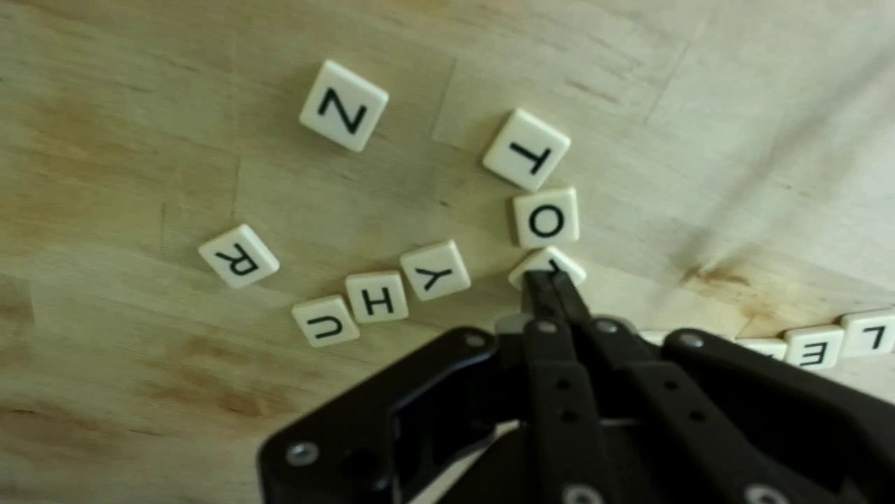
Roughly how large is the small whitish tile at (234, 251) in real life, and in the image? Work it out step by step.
Real size: about 1.8 cm
Edges: (221, 235), (257, 280)
Apparent size = sqrt((257 - 221)^2 + (280 - 235)^2) = 58 px
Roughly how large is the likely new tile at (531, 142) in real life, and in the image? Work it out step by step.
Real size: about 1.9 cm
Edges: (508, 180), (545, 122)
Apparent size = sqrt((545 - 508)^2 + (180 - 122)^2) = 69 px
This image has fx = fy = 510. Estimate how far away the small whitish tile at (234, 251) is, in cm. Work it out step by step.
Distance from the camera = focal length * real size / apparent size = 510 * 1.8 / 58 = 15.8 cm
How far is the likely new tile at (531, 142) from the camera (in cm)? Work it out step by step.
Distance from the camera = focal length * real size / apparent size = 510 * 1.9 / 69 = 14.0 cm
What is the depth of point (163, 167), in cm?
15.3
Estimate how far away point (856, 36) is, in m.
0.132
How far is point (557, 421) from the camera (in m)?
0.086
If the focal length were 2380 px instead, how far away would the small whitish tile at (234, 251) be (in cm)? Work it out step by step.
Distance from the camera = focal length * real size / apparent size = 2380 * 1.8 / 58 = 73.9 cm
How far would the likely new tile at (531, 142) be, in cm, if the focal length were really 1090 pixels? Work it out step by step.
Distance from the camera = focal length * real size / apparent size = 1090 * 1.9 / 69 = 30.0 cm
